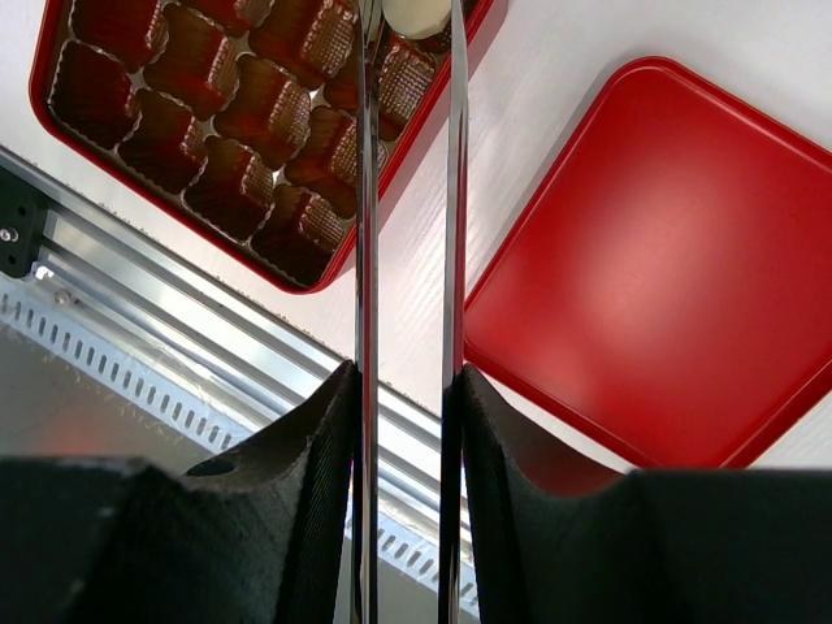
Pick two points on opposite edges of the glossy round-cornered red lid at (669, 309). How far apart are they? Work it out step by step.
Real span ≈ 18.8 cm
Edge pixels: (591, 435), (785, 127)
Span in pixels = √((785 - 591)² + (435 - 127)²) = 364 px
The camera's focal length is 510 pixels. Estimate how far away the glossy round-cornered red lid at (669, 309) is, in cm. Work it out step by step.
Distance from the camera = focal length × real span / span in pixels = 510 × 18.8 / 364 = 26.3 cm
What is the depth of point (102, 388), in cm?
38.8
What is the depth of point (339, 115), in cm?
25.6
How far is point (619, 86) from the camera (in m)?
0.244
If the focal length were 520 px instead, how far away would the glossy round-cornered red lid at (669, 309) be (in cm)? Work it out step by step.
Distance from the camera = focal length × real span / span in pixels = 520 × 18.8 / 364 = 26.9 cm
